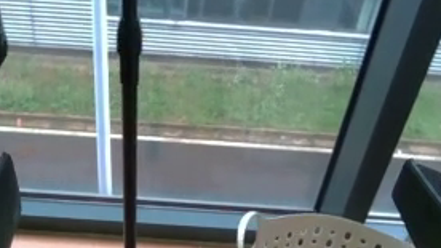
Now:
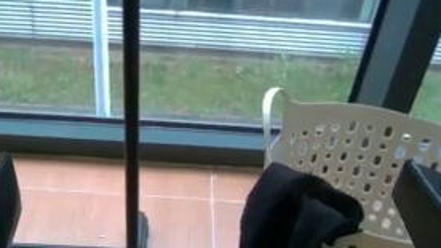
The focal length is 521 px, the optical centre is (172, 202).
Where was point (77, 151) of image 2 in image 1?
[82, 228]
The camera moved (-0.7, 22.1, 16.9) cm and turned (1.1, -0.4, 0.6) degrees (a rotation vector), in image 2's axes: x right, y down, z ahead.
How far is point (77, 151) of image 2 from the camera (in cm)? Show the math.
In image 1: (82, 228)
Lens distortion: small
Without the rotation = (82, 228) rotated by (-1.1, 0.4, -0.6) degrees = (86, 239)
Shift in y = 239 − 151 = 88 px
Pixels from centre = 239 − 202 = 37 px
Depth = (focal length × move down − pixels from centre × move ahead) ÷ shift = (521 × 22.1 − 37 × 16.9) ÷ 88 = (11514.1 − 625.3) ÷ 88 = 10888.8 ÷ 88 = 123.7 cm
